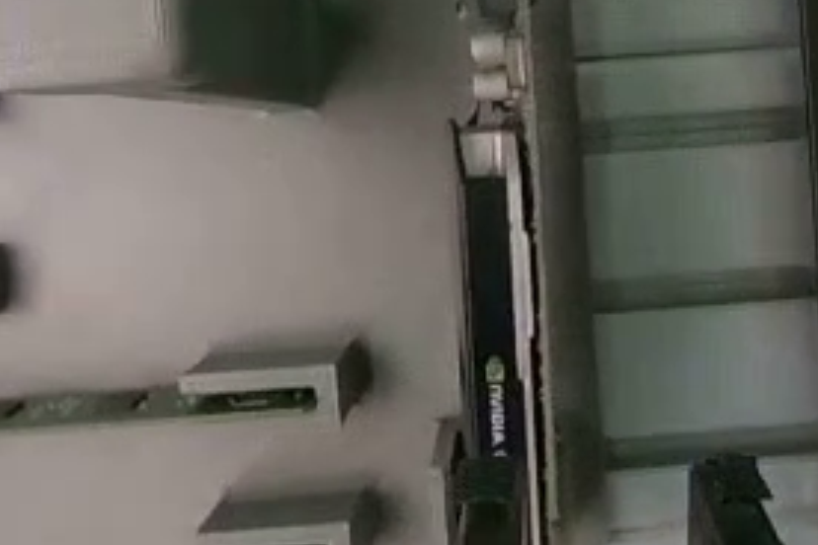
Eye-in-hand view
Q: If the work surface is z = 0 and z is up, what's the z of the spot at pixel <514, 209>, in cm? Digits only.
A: 7.9
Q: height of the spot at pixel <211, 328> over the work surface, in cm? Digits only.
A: 0.0
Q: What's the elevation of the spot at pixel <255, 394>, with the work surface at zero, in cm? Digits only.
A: 1.8
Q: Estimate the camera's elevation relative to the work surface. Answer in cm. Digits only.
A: 28.7
